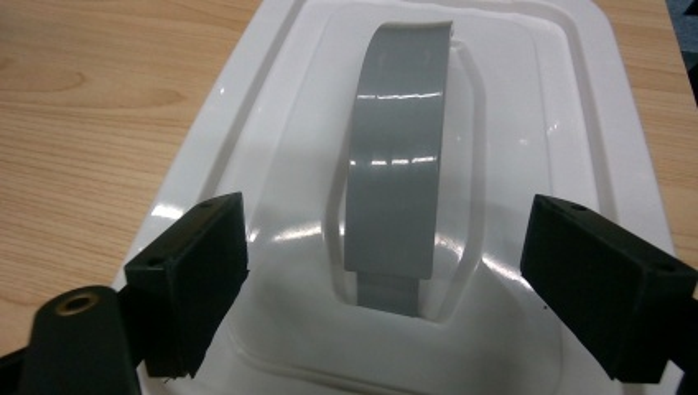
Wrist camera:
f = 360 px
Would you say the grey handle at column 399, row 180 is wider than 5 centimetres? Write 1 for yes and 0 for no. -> 0
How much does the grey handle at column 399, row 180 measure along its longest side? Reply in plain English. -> The length of the grey handle at column 399, row 180 is about 89 millimetres.
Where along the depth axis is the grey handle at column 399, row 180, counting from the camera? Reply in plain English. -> The estimated depth of the grey handle at column 399, row 180 from the camera is 94 millimetres.
